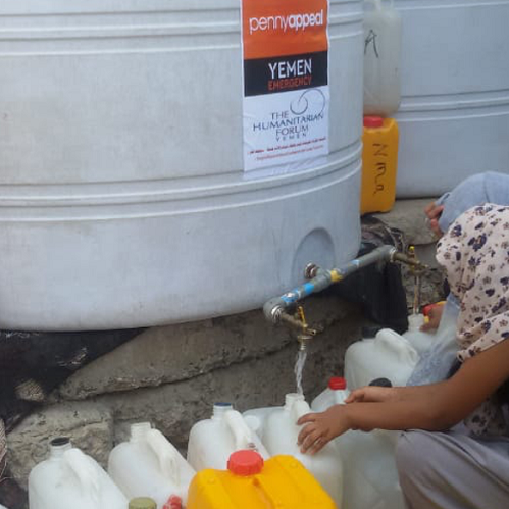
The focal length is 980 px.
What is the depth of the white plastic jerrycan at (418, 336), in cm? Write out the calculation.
Opposite edges: (408, 318), (431, 344)
Physical span ≈ 10.2 cm
Apparent span = √((431 − 408)² + (344 − 318)²) = 35 px
Distance from the camera = focal length × physical span ÷ apparent span = 980 × 10.2 ÷ 35 = 285.6 cm
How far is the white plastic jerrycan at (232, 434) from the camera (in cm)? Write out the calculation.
Opposite edges: (186, 453), (269, 454)
Physical span ≈ 19.0 cm
Apparent span = √((269 − 186)² + (454 − 453)²) = 83 px
Distance from the camera = focal length × physical span ÷ apparent span = 980 × 19.0 ÷ 83 = 224.3 cm
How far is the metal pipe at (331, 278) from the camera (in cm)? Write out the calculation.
Opposite edges: (264, 314), (391, 245)
Physical span ≈ 42.6 cm
Apparent span = √((391 − 264)² + (314 − 245)²) = 145 px
Distance from the camera = focal length × physical span ÷ apparent span = 980 × 42.6 ÷ 145 = 287.9 cm
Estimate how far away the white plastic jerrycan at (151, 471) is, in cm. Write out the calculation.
Opposite edges: (122, 441), (183, 506)
Physical span ≈ 19.7 cm
Apparent span = √((183 − 122)² + (506 − 441)²) = 89 px
Distance from the camera = focal length × physical span ÷ apparent span = 980 × 19.7 ÷ 89 = 216.9 cm
